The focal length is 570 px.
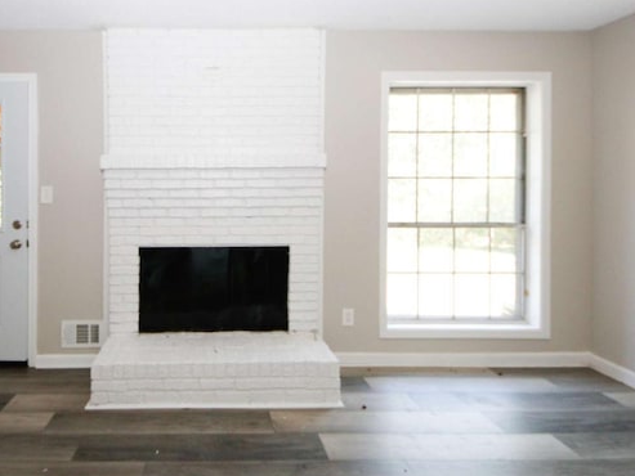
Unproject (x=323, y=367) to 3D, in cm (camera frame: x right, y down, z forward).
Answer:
(4, 75, 331)

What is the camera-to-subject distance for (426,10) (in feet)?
12.1

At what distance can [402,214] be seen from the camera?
4278 mm

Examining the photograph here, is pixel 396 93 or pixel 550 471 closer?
pixel 550 471

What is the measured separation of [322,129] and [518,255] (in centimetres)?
177

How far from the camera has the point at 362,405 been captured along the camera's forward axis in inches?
129

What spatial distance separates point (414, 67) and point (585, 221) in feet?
5.44

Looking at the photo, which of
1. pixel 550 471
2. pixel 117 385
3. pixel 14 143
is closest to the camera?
pixel 550 471

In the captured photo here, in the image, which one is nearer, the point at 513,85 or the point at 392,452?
the point at 392,452

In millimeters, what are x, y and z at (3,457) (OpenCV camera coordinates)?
(-1403, 981, 2449)

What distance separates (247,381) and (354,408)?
0.63 m

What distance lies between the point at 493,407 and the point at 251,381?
1.39 meters

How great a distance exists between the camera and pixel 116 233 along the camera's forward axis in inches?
153

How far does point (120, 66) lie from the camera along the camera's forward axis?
12.8 feet

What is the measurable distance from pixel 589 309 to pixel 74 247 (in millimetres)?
3720

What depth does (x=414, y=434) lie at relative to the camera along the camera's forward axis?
112 inches

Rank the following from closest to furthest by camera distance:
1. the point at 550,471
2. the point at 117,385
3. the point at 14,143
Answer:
the point at 550,471, the point at 117,385, the point at 14,143

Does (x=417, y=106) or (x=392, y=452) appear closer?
(x=392, y=452)

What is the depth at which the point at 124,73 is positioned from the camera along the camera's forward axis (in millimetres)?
3895

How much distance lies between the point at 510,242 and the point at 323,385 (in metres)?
1.97

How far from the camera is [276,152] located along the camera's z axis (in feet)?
13.0

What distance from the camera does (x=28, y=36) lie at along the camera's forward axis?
3913 millimetres

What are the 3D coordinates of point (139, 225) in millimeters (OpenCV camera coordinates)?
(-1240, -85, 3908)
